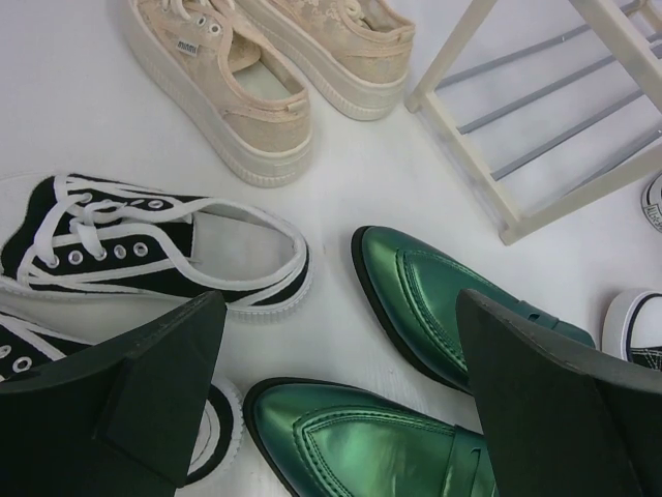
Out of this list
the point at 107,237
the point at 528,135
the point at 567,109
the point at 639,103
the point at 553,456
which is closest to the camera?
the point at 553,456

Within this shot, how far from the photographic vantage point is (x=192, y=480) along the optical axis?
0.774 ft

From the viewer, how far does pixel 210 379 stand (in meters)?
0.13

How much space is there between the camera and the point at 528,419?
9.2 cm

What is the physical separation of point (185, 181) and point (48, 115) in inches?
4.88

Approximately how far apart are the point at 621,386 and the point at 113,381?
9.0 centimetres

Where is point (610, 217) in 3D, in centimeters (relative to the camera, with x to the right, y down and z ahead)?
(31.7, -3.6, 46.1)

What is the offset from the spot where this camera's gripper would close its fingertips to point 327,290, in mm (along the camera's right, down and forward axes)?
(-9, 16, 195)

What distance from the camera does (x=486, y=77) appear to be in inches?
18.95

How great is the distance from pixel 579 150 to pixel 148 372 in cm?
53.8

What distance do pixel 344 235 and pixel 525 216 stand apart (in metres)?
0.17

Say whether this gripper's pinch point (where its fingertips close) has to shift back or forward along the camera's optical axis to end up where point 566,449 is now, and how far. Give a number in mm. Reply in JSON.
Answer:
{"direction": "back", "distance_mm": 73}

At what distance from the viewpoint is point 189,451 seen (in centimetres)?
11.8

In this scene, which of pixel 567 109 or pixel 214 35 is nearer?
pixel 214 35

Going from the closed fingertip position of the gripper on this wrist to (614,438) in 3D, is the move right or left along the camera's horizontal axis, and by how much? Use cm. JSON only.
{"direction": "right", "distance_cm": 4.3}

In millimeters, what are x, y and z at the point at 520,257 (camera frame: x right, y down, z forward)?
(188, 8, 409)

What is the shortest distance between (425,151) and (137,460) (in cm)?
38.9

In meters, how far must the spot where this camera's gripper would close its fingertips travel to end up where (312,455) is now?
0.15

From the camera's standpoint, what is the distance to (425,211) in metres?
0.40

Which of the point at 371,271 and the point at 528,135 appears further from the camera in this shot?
the point at 528,135

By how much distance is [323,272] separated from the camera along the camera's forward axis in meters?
0.35

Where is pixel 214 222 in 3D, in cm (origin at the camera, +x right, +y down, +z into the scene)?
(-9.0, -2.0, 29.7)

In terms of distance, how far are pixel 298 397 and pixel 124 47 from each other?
1.143 ft

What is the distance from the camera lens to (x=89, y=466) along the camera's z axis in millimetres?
73

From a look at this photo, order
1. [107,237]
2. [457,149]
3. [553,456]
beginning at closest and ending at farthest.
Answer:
[553,456] < [107,237] < [457,149]

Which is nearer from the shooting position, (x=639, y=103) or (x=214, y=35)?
(x=214, y=35)

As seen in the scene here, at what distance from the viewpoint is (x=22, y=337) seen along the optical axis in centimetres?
22.6
